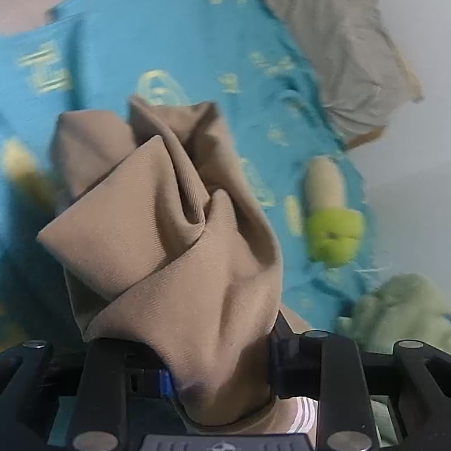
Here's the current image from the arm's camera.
lens-to-tan garment at column 166, row 247 distance - 12.4 cm
lens-to-small plush toy distance - 72.3 cm
the tan garment at column 166, row 247 → the small plush toy at column 334, row 228 length - 63.4 cm
the small plush toy real-world length - 19.9 cm
